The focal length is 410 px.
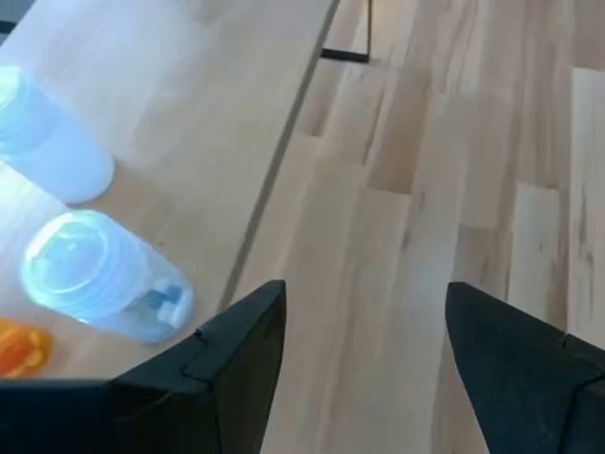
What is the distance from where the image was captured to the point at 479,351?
0.085 meters

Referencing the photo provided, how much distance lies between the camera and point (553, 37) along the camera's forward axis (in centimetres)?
40.6

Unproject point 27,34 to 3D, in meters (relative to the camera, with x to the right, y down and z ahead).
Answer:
(-0.174, -0.122, 0.273)

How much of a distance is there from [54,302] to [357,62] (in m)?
0.387

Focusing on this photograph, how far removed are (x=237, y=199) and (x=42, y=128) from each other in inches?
3.27

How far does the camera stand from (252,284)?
0.339m

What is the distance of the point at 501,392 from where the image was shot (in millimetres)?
77

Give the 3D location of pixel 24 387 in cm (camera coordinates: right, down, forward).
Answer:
(-2.3, 1.3, 3.6)

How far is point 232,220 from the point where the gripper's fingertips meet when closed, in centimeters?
10.5

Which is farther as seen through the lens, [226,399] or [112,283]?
[112,283]

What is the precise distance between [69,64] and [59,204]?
0.325 ft

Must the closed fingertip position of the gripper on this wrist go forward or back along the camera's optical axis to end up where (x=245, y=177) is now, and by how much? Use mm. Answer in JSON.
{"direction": "forward", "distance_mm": 98}

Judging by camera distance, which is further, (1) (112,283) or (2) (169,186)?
(2) (169,186)

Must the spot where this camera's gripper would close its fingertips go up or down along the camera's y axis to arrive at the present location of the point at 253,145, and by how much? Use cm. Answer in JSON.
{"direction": "up", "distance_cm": 6.2}

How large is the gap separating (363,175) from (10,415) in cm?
34.7

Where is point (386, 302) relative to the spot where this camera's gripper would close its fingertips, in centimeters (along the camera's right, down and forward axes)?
(4.7, 3.9, 20.9)

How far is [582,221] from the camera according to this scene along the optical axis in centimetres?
31.9

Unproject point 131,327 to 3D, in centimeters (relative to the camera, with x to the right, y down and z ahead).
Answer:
(-5.8, 3.4, 14.3)

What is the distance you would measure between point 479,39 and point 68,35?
0.374 metres

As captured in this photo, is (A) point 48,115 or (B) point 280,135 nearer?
(A) point 48,115

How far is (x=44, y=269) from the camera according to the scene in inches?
4.61

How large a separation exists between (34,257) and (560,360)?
12.9 cm

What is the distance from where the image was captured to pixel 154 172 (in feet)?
0.702

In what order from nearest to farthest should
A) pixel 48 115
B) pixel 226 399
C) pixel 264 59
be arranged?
1. pixel 226 399
2. pixel 48 115
3. pixel 264 59

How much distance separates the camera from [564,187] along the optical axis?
33.4 cm

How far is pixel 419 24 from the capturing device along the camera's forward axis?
1.437ft

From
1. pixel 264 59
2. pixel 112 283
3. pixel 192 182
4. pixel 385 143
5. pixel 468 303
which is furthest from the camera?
pixel 385 143
